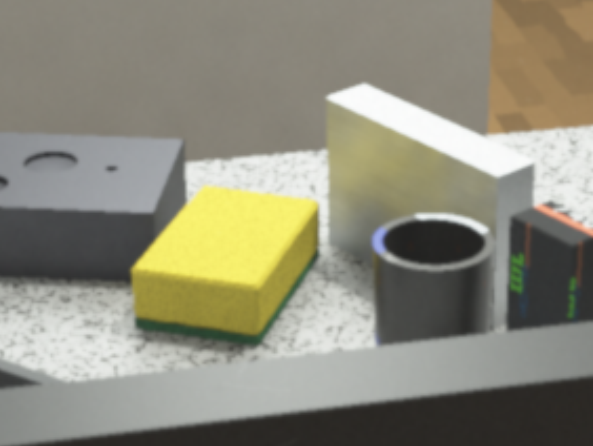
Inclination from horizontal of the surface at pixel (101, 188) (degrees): 0
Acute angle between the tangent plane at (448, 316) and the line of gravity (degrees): 1
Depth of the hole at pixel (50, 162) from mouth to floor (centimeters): 0.3
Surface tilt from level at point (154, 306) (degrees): 89
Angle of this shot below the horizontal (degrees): 27
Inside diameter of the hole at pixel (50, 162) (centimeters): 2.9
